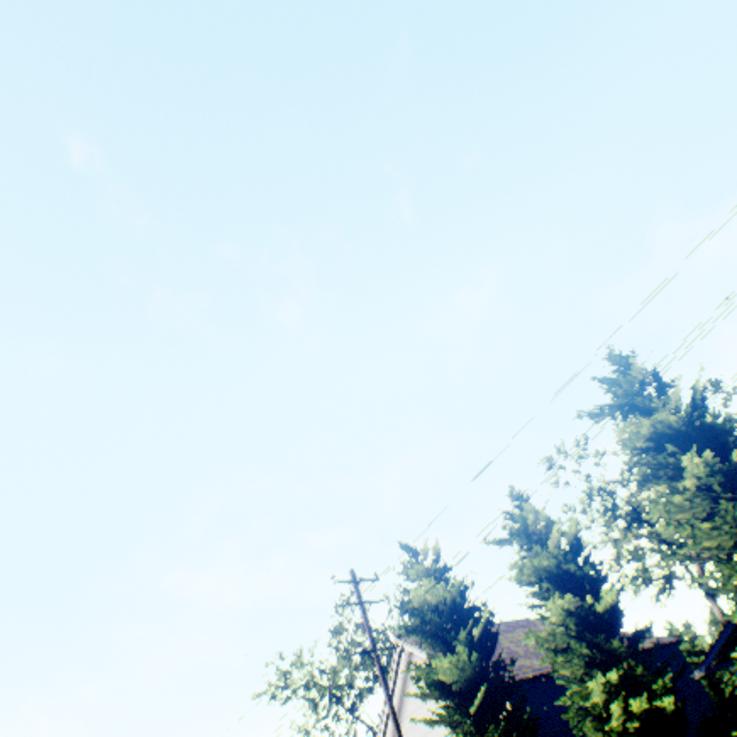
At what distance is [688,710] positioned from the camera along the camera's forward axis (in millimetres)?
27475

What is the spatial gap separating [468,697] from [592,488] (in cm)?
2093

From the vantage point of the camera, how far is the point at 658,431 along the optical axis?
1314 cm

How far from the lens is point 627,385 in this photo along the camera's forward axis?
49.4ft

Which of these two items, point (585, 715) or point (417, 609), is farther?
point (417, 609)

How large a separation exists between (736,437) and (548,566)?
6.23m

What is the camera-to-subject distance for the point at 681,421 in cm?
1299

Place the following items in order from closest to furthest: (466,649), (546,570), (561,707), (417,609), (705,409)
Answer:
(705,409) → (546,570) → (466,649) → (417,609) → (561,707)

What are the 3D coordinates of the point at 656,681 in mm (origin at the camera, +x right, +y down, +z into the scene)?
(7353, 7940, 13333)

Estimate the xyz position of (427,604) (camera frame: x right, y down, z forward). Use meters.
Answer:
(2.34, 8.81, 20.30)

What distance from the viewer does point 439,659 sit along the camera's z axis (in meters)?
18.9

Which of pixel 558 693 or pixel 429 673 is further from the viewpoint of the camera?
pixel 558 693

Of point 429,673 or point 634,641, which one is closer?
point 634,641

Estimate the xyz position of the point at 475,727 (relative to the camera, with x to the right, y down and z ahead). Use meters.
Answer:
(3.46, 11.32, 17.06)

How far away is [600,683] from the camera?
46.6 feet

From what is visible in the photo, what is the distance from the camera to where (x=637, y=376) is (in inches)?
579

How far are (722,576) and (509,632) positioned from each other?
844 inches

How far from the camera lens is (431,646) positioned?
19.5 metres

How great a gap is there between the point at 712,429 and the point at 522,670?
17.0m

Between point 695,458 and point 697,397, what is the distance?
2365mm

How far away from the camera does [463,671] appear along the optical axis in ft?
58.2

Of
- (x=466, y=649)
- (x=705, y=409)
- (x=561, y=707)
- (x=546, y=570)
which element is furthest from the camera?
(x=561, y=707)

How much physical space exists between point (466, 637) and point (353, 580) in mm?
4609
